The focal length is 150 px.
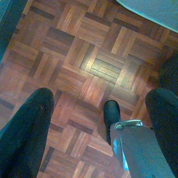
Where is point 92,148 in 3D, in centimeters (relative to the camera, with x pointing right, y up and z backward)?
(1.5, -27.0, -68.6)

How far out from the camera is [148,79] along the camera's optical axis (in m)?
0.67

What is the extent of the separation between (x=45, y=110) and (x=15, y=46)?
0.71 meters

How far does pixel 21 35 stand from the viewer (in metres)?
0.68

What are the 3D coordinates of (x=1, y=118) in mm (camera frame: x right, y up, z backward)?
(-404, -136, -696)

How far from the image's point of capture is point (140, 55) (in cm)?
67.1

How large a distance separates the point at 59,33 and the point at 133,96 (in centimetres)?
43.7

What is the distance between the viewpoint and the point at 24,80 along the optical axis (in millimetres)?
689

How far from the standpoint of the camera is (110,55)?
67.6 centimetres

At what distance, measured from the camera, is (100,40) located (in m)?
0.67

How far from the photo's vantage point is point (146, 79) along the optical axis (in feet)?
2.21

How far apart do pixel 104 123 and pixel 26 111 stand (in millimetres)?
610

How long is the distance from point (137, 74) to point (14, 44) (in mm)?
577

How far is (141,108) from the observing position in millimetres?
681
